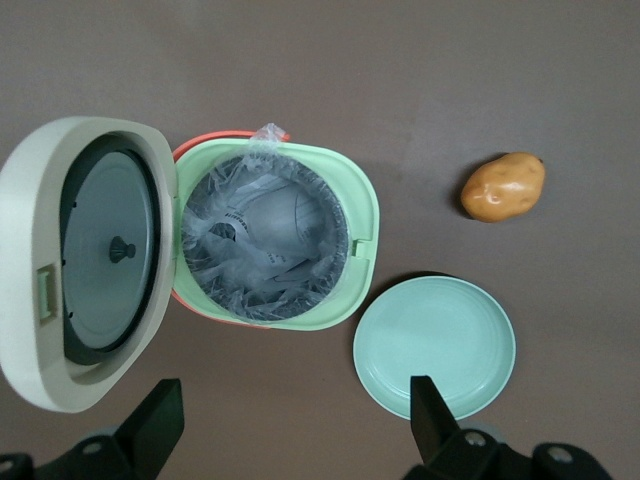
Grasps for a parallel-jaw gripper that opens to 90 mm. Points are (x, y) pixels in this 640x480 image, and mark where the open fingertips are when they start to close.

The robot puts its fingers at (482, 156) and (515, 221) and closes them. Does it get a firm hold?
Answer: Yes

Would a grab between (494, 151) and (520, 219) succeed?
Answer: Yes

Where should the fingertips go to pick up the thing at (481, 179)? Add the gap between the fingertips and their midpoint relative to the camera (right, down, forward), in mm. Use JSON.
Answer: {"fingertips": [[486, 152], [514, 223]], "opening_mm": 87, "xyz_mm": [200, -59, 435]}

